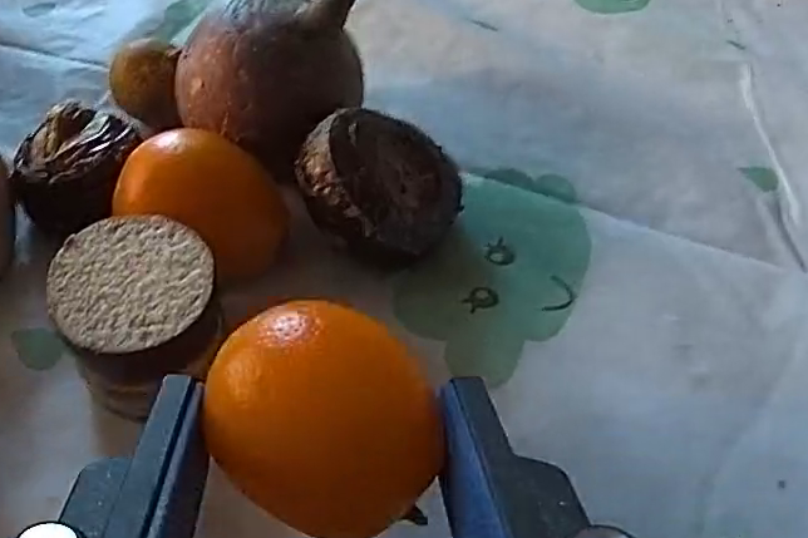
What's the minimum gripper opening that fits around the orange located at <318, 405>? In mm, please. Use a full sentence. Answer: Measured across, the orange located at <318, 405> comes to 36 mm.
